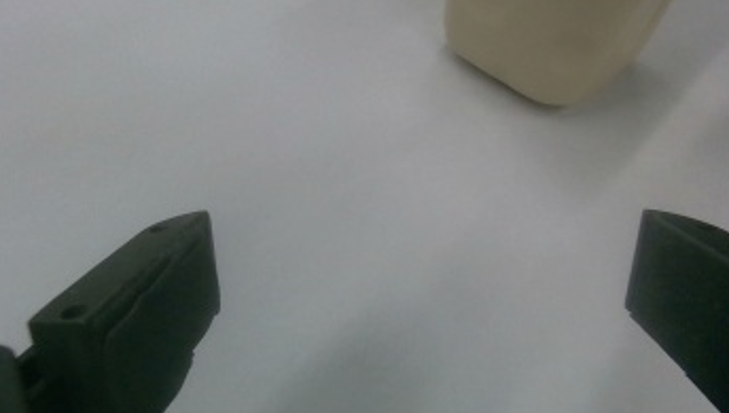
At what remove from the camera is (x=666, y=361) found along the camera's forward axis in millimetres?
142

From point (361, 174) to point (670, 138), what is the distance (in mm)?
138

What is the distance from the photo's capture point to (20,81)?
0.723 feet

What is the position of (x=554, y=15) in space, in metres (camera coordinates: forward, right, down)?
(0.169, 0.071, -0.072)

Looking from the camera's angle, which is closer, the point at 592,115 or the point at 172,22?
the point at 592,115

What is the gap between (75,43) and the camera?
238 mm

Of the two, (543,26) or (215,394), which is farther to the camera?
(543,26)

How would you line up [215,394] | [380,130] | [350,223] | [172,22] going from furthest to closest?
[172,22]
[380,130]
[350,223]
[215,394]

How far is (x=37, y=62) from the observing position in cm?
22.9

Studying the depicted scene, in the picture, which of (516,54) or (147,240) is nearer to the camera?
(147,240)

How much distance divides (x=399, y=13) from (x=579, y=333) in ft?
0.618

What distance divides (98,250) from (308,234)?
0.075 meters

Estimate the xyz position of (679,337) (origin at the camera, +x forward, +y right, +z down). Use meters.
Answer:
(0.079, 0.056, 0.023)

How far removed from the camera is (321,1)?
26.0 centimetres

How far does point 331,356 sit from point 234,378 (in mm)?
30

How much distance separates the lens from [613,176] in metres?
0.185

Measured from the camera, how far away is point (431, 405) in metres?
0.136

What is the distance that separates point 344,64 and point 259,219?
0.096 meters

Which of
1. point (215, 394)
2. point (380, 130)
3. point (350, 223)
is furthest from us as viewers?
point (380, 130)

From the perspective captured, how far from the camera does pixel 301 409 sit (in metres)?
0.135

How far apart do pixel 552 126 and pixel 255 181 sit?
131 mm

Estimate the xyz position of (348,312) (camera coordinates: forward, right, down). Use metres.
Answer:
(0.153, -0.005, 0.035)

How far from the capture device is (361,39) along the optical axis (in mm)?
239
